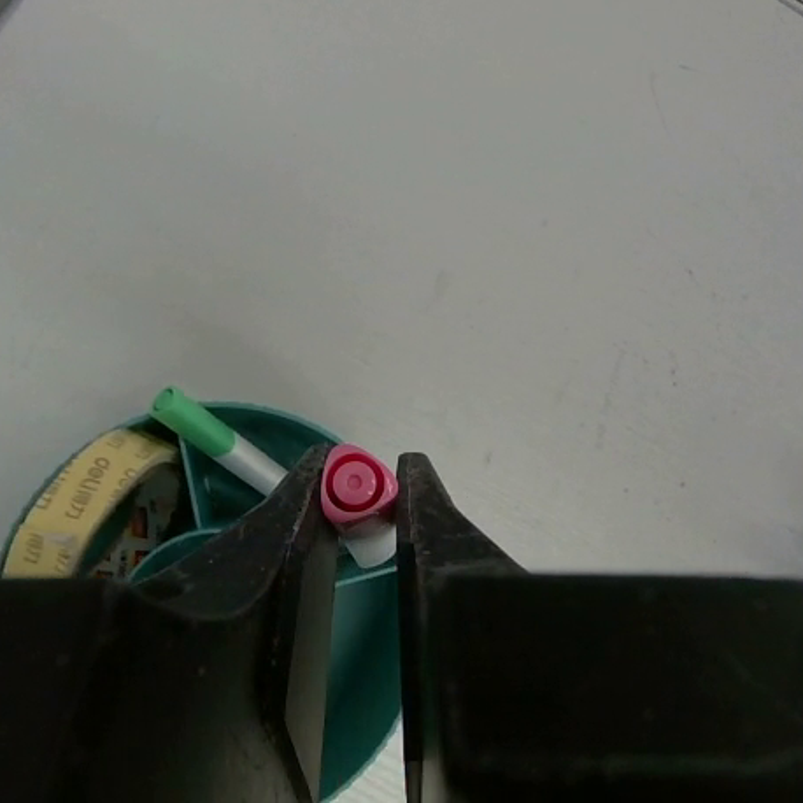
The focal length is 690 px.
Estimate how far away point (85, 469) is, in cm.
20.9
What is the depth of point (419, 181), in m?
0.374
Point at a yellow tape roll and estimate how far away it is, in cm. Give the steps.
Location: (102, 474)
Edge pixels: (54, 480), (103, 524)
Span in the image = sqrt((103 - 54)**2 + (524 - 480)**2) = 66 px
True span ~ 2.0 cm
Depth = focal length * true span / span in the image = 690 * 2.0 / 66 = 20.9 cm
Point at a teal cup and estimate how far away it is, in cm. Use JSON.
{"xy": [363, 688], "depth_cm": 28.3}
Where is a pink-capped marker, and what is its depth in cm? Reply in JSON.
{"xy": [360, 486], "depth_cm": 12.0}
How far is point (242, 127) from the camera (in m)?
0.360
